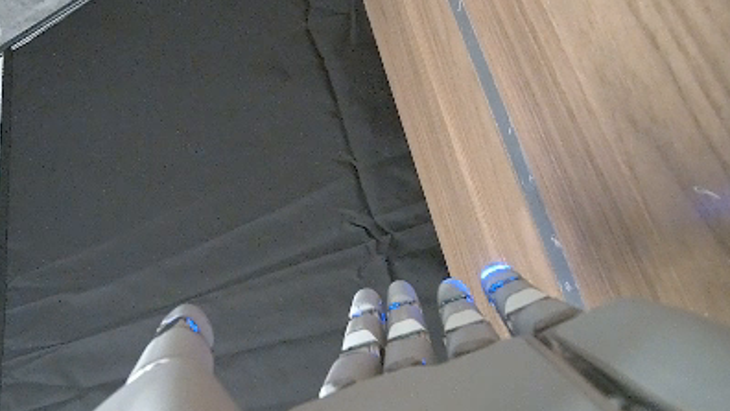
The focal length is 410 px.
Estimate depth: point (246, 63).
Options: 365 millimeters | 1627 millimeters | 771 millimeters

771 millimeters

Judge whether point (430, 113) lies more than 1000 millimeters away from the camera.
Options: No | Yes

No

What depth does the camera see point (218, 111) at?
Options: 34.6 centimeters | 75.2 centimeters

75.2 centimeters

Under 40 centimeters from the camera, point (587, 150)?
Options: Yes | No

Yes

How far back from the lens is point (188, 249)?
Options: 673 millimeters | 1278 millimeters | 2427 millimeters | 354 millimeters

673 millimeters

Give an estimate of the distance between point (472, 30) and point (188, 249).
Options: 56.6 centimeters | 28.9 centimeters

56.6 centimeters

